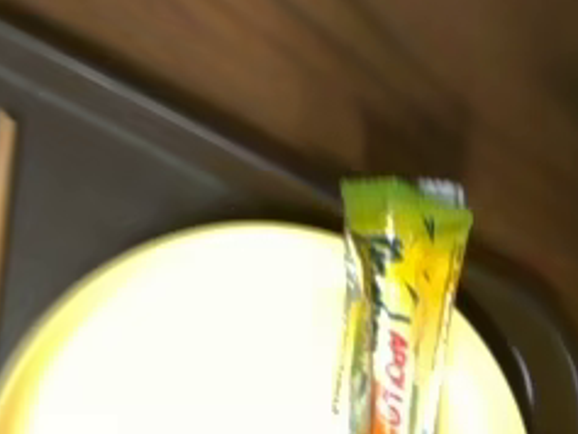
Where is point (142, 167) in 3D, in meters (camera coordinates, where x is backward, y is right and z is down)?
(-0.280, -0.053, -0.018)

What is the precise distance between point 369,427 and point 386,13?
15.3 cm

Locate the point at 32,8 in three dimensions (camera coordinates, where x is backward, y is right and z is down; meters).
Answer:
(-0.279, -0.093, -0.076)

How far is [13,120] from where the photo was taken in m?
0.272

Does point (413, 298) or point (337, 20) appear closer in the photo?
point (413, 298)

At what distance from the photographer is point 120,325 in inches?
10.65

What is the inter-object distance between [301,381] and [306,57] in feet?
0.390

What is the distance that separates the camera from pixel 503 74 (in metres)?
0.314

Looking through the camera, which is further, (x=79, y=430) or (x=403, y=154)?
(x=403, y=154)

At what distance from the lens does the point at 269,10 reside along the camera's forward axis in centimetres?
29.7

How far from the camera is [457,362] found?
288mm

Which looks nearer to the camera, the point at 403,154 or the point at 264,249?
the point at 264,249

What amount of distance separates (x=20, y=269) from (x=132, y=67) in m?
0.083

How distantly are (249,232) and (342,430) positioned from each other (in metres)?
0.077

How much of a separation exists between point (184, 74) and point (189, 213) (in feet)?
0.168

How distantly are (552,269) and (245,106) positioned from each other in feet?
0.428

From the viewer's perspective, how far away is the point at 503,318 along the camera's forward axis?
0.303 meters

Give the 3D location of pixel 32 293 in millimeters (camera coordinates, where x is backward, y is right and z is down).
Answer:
(-269, -90, 27)

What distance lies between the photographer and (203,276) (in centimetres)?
27.7

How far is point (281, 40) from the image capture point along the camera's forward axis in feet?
0.976

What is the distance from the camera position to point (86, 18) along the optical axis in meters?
0.283
